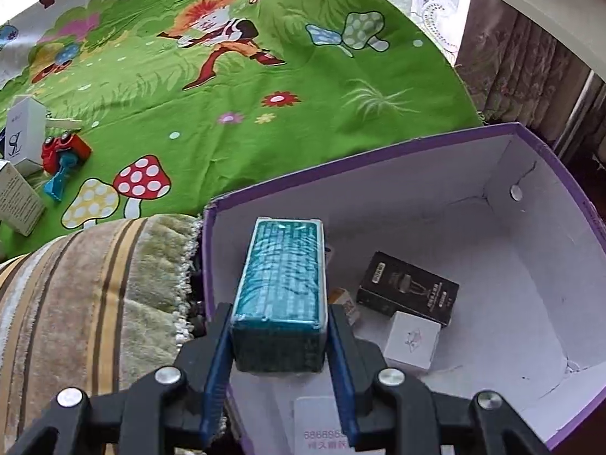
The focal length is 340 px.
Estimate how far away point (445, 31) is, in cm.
78.1
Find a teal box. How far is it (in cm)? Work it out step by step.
Pixel: (283, 289)
Opposite edges: (235, 295), (325, 295)
Span in pixels = 325 − 235 = 90 px
True span ≈ 3.0 cm
Distance from the camera = focal length × true span / span in pixels = 340 × 3.0 / 90 = 11.3 cm
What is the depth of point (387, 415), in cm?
6.9
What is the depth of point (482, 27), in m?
0.67
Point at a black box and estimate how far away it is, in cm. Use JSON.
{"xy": [407, 289], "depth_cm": 26.2}
